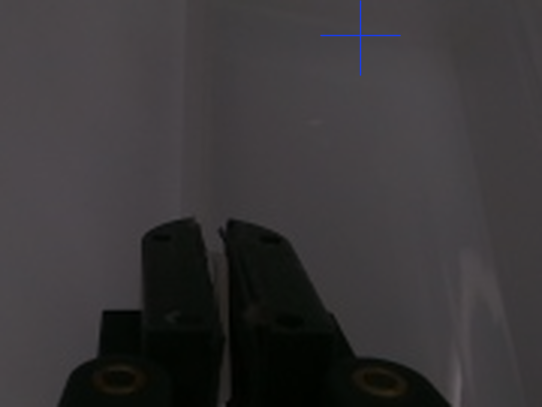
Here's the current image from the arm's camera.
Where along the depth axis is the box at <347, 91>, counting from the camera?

From the viewpoint of this photo, the box at <347, 91> is 14.0 centimeters away.

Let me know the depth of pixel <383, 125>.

Along the camera's viewing axis, pixel <383, 125> is 13.7 centimeters out.

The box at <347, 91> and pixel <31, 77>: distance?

The estimated distance from pixel <31, 77> to the box at <347, 91> is 7.5 centimeters.

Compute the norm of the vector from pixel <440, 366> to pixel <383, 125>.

The distance from pixel <440, 366> to pixel <383, 125> is 5.0 centimeters.

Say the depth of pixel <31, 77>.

The scene depth at pixel <31, 77> is 15.4 centimeters.

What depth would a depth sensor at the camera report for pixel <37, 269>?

The distance from the camera to pixel <37, 269> is 13.1 centimeters.

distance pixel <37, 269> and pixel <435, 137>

Straight-line distance, pixel <37, 269> to pixel <435, 137>: 8.5 centimeters.

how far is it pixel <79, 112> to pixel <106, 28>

The vector from pixel <79, 112> to pixel <106, 28> has a length of 2.7 centimeters.

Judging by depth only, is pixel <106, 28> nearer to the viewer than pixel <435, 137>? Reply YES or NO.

NO.

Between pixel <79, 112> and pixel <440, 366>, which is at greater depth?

Comparing pixel <440, 366> and pixel <79, 112>, the more distant object is pixel <79, 112>.

